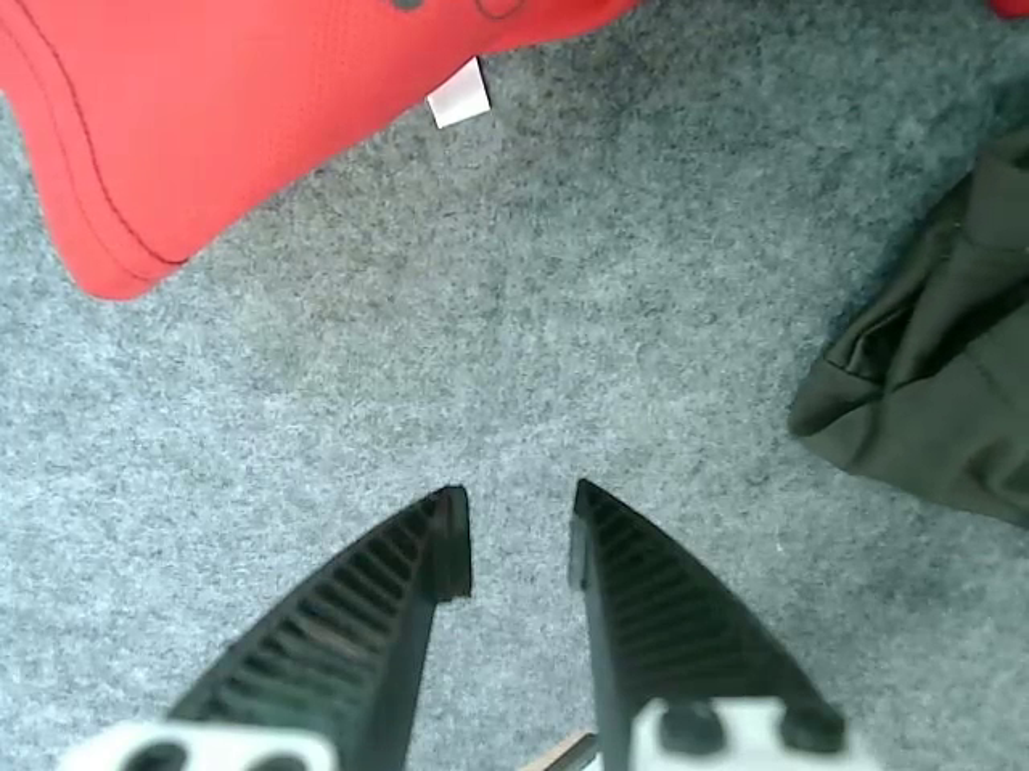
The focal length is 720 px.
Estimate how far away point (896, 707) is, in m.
0.257
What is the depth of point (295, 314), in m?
0.200
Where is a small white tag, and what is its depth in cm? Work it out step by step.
Pixel: (457, 93)
Opposite edges: (427, 104), (484, 83)
Span in the image = √((484 - 427)² + (104 - 83)²) = 61 px
Actual span ≈ 1.5 cm
Depth = focal length × actual span / span in the image = 720 × 1.5 / 61 = 17.7 cm
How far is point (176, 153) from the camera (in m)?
0.133
